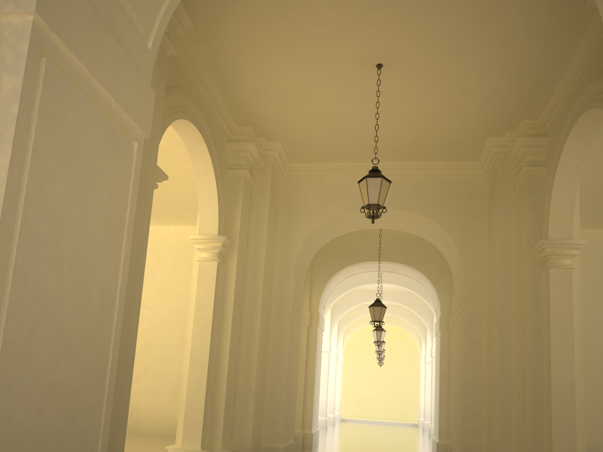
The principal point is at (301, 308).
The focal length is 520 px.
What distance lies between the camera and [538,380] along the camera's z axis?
334 inches

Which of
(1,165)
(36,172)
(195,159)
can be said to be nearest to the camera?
(1,165)

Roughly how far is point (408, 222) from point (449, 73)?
4.16 metres

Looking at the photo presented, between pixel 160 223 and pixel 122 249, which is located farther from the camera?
pixel 160 223

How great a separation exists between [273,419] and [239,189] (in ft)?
15.6

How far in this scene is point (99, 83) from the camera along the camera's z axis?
356 centimetres

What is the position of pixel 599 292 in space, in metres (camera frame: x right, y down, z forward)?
(8.37, -0.43, 14.50)

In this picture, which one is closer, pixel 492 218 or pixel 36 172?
pixel 36 172

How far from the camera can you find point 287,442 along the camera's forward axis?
1130 cm

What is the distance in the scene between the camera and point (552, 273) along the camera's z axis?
331 inches

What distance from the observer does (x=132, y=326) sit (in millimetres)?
5781

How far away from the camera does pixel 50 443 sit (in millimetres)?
3220

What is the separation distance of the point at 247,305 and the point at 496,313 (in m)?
4.77

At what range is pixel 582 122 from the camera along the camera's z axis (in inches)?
288

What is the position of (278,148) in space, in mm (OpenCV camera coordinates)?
(-480, -3293, 10632)

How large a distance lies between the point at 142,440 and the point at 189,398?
6.04 metres

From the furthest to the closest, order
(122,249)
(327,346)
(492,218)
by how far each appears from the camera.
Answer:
(327,346) > (492,218) > (122,249)

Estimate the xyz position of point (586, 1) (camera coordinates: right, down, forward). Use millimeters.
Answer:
(3560, -3838, 6448)

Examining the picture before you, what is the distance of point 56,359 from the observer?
325 cm

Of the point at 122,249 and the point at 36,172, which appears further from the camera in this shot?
the point at 122,249

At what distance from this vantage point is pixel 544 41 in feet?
23.6

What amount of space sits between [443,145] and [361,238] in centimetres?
576

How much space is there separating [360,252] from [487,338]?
6.25 metres
